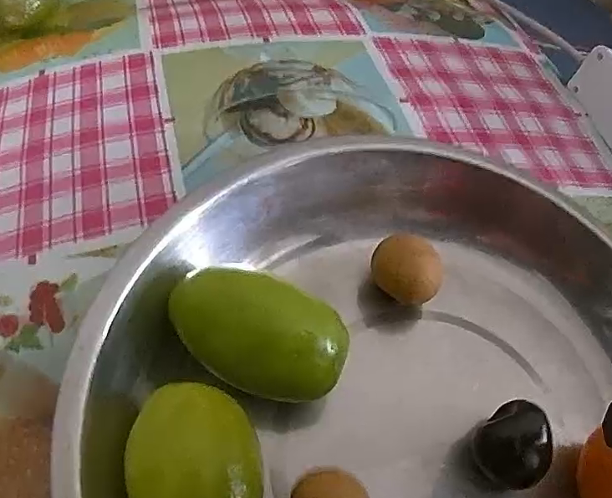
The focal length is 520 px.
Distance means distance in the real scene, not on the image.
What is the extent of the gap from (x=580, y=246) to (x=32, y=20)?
0.32 metres

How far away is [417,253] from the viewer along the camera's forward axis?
0.574 ft

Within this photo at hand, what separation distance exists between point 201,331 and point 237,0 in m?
0.24

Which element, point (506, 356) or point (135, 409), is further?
point (506, 356)

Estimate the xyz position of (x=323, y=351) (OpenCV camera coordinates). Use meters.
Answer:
(0.005, 0.029, 0.143)

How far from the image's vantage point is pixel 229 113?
0.777ft

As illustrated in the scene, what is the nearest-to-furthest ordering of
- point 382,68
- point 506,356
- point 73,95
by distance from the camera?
point 506,356, point 73,95, point 382,68

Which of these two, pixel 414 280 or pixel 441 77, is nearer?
pixel 414 280

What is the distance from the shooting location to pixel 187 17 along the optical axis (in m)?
0.28

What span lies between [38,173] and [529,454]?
222 millimetres

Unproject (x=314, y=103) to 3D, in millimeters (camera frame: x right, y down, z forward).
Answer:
(4, -73, 248)

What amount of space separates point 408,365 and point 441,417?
0.02m

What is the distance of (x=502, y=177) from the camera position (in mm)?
195

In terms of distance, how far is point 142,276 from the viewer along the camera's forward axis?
147mm

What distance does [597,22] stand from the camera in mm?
425

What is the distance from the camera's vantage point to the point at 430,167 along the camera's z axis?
195 millimetres

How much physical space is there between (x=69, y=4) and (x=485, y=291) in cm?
31.5

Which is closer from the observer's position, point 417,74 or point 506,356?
point 506,356

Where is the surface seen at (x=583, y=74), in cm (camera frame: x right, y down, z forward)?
(17.6, -13.0, 29.4)

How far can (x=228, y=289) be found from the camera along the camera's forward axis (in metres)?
0.15

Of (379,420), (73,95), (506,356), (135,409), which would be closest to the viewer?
(135,409)

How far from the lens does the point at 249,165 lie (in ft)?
0.57

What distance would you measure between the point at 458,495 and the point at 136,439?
105mm
